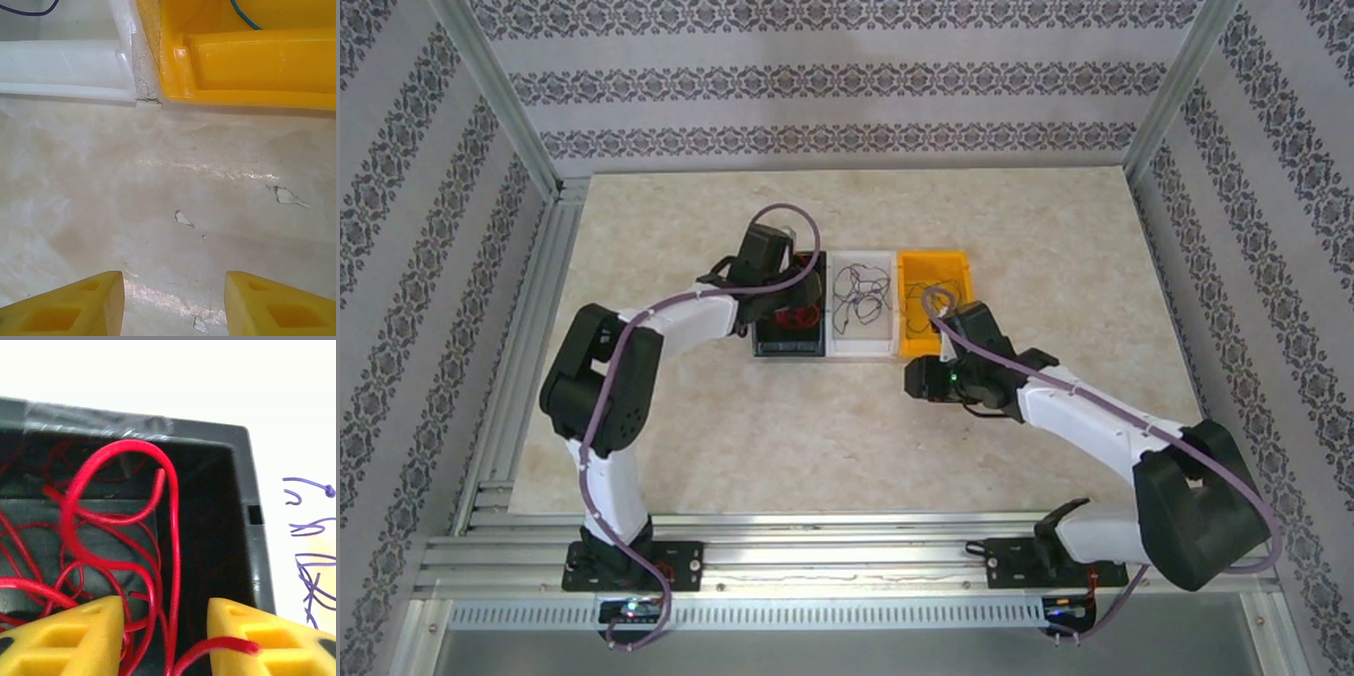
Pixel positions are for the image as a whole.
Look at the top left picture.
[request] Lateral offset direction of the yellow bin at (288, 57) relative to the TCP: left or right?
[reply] I'd say right.
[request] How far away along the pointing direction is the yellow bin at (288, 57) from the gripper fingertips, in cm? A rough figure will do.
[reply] Around 3 cm forward.
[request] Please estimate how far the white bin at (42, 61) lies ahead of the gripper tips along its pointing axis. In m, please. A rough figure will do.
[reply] About 0.08 m along the axis.
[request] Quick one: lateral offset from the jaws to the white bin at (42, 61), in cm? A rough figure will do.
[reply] For the white bin at (42, 61): 6 cm to the left.
